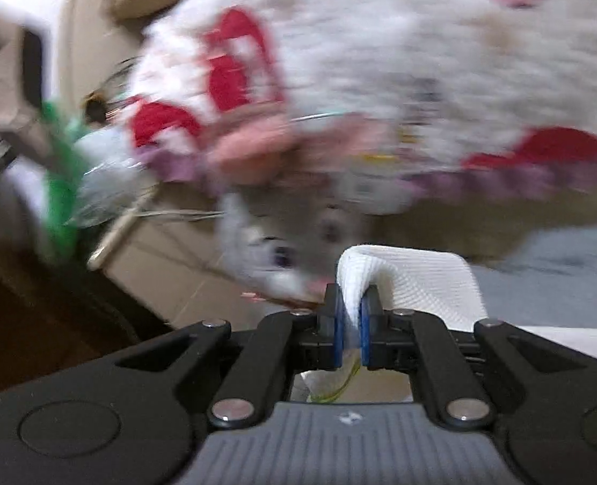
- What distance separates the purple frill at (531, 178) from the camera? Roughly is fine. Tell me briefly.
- The z-distance from the camera to the purple frill at (531, 178) is 40 cm.
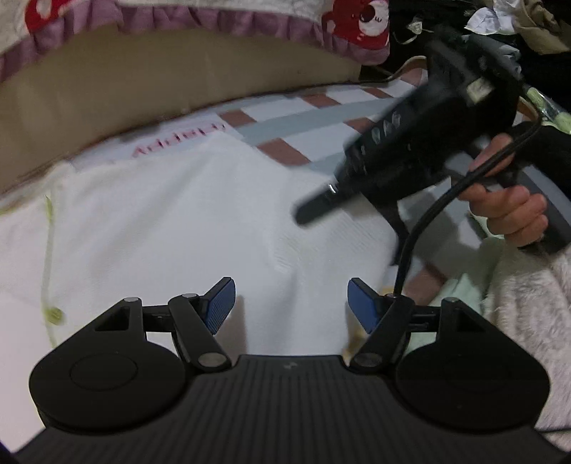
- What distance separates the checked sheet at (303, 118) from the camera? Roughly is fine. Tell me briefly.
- The z-distance from the camera to the checked sheet at (303, 118) is 47 cm.
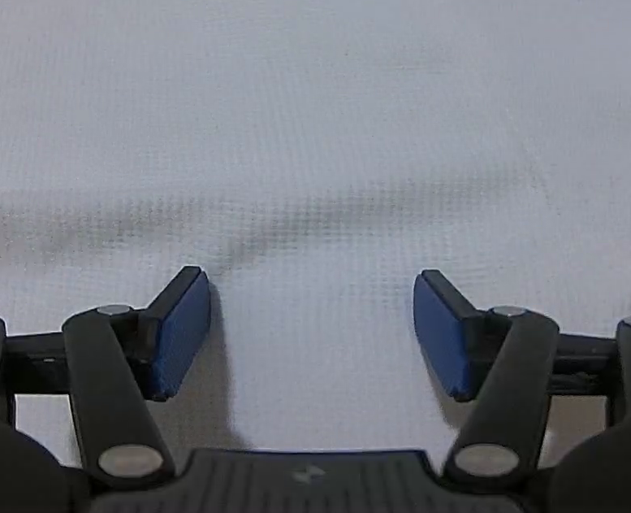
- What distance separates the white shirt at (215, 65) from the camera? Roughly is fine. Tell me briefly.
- The z-distance from the camera to the white shirt at (215, 65) is 20 cm.
